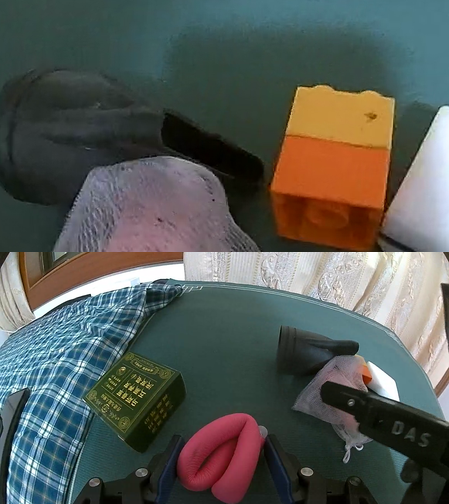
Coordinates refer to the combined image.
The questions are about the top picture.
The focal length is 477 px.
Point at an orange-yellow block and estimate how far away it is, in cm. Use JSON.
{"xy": [334, 178], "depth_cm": 12.4}
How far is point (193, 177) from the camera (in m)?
0.120
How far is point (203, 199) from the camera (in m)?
0.117
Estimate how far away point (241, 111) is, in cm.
18.9
